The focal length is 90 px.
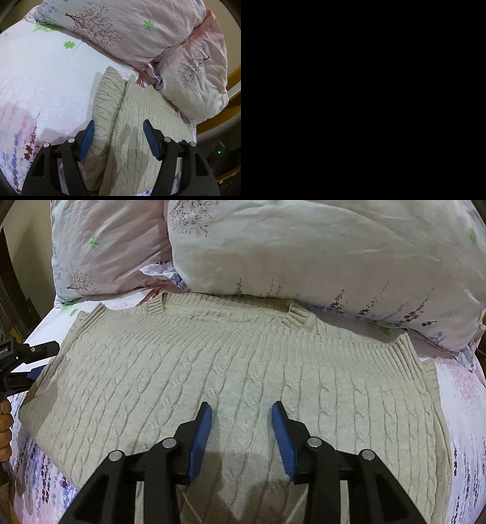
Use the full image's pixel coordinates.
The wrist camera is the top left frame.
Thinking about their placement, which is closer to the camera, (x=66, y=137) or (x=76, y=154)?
(x=76, y=154)

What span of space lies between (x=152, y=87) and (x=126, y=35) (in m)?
0.160

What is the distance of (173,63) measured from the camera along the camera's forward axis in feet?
0.727

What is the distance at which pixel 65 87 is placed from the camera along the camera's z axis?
4.37 inches

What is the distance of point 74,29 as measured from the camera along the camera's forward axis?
14.4cm

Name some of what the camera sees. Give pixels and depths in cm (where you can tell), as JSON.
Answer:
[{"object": "folded sleeve", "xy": [107, 99], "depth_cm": 12.5}, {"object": "floral bedsheet", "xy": [37, 75]}, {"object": "sweater", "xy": [135, 120], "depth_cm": 13.8}]

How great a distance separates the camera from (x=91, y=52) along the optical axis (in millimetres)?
169

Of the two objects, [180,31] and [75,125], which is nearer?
[75,125]

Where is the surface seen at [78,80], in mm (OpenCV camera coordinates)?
(-63, -27, 129)

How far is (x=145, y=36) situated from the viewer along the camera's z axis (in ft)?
0.503

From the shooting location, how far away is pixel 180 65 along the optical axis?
0.693ft

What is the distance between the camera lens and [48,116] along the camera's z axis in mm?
83

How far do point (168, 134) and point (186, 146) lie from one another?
0.136 meters

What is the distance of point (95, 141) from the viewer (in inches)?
3.78

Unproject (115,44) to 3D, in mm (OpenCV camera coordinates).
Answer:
(-10, -111, 170)

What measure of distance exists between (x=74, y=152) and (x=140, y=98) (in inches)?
5.91

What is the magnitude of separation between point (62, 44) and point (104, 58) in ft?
0.311

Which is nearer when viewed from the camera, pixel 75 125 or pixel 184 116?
pixel 75 125
